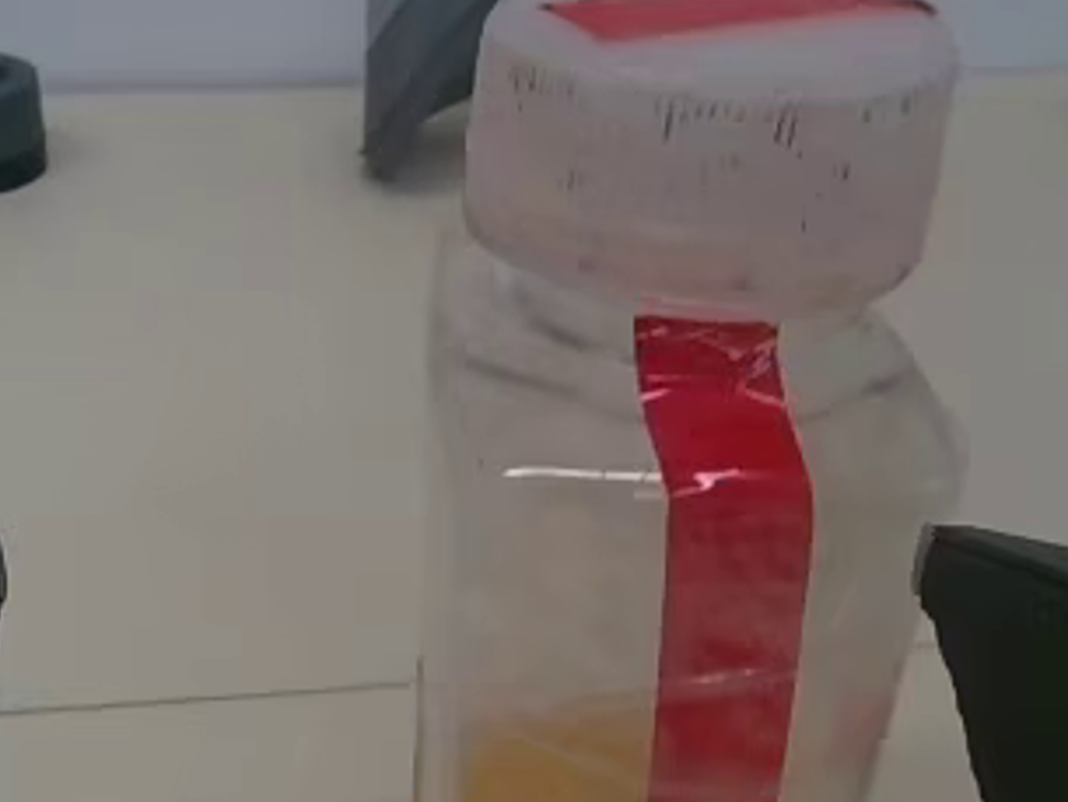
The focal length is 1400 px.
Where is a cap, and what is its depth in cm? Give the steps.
Pixel: (709, 141)
Edge pixels: (470, 143), (940, 143)
Span in the image = 940 - 470 = 470 px
Real span ≈ 3.4 cm
Distance = focal length × real span / span in the image = 1400 × 3.4 / 470 = 10.1 cm
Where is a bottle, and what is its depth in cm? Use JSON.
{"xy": [691, 457], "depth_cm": 10.6}
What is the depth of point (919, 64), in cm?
9.8
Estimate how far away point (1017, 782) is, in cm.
9.0
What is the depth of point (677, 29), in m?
0.100
